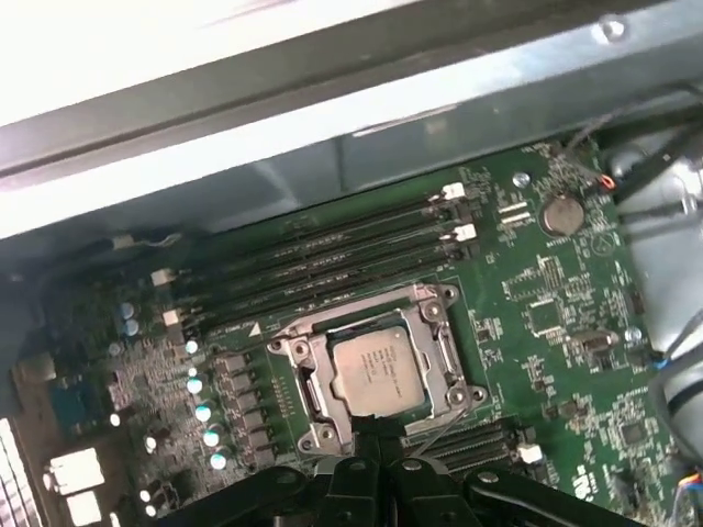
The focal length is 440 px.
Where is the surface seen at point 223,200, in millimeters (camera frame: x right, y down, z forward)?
(-50, -27, 168)

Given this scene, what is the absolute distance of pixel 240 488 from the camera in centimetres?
10.2

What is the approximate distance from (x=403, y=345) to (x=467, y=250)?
2.30 inches

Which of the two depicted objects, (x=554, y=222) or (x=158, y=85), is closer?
(x=158, y=85)

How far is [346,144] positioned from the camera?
0.420ft

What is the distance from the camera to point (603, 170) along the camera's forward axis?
22.6 cm

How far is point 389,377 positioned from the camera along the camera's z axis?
223 millimetres

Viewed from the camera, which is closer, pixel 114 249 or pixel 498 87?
pixel 498 87

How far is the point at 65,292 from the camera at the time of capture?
22.8cm

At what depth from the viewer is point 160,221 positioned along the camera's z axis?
17.6 centimetres

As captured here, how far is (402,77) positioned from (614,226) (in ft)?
0.656

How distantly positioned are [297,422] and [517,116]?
0.589ft

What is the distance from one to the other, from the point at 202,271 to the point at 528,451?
18.8cm

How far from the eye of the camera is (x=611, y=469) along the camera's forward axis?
0.232 m

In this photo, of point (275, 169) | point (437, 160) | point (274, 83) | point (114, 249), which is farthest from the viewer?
point (437, 160)

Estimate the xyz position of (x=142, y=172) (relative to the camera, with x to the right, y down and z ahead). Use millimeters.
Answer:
(-37, -17, 77)

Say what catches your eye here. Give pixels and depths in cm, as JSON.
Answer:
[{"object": "cpu", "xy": [376, 368], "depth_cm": 22.2}]

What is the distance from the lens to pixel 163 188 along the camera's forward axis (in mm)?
78
